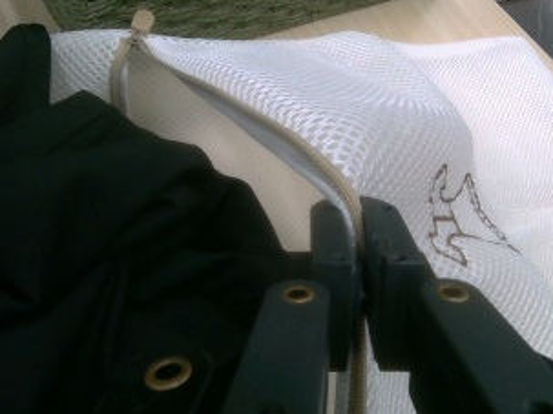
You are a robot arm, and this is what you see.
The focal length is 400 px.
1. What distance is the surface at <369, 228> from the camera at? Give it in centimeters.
Roughly 9 cm.
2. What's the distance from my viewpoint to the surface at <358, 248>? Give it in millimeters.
Close to 88 mm.
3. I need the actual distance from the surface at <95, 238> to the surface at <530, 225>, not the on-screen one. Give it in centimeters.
Around 29 cm.
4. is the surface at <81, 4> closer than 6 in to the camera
no
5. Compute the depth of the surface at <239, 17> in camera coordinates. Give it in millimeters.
Its depth is about 296 mm.
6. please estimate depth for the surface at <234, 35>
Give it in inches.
Looks like 12 in.
